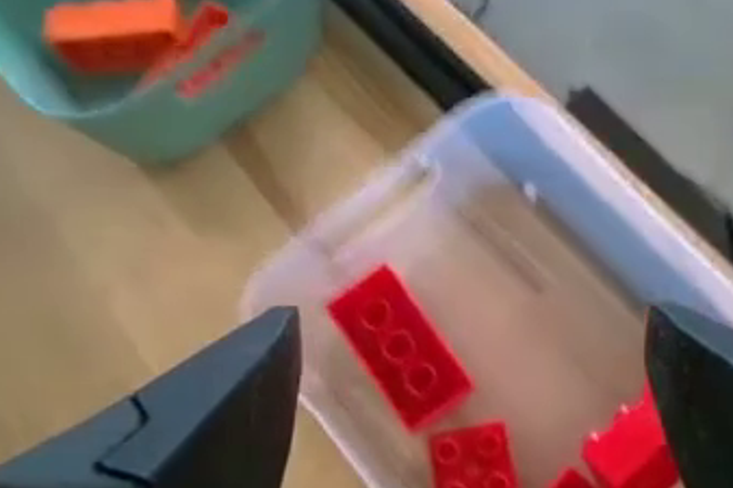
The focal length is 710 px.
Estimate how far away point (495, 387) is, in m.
0.301
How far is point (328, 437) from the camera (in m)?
0.299
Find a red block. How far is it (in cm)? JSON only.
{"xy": [413, 365], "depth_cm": 28.1}
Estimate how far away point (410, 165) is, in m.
0.267
